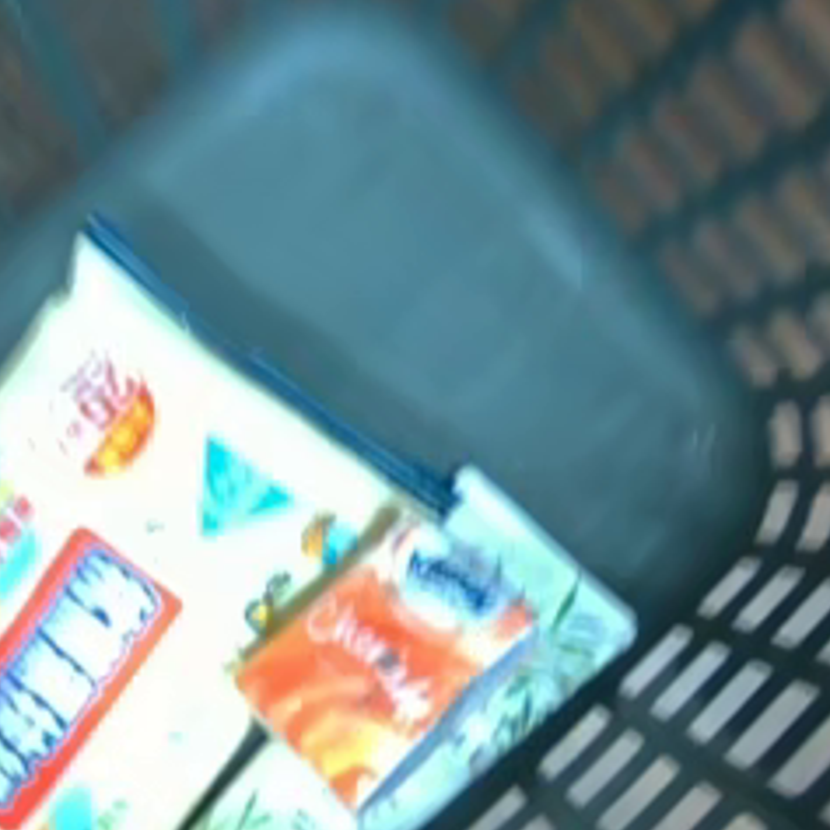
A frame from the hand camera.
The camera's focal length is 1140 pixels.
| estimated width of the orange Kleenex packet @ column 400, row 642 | 2 in. |
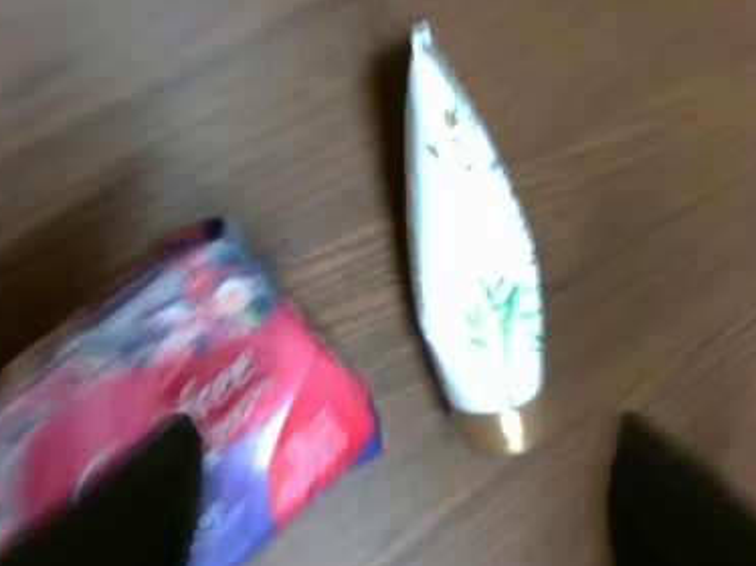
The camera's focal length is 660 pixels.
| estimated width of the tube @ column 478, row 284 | 2 in. |
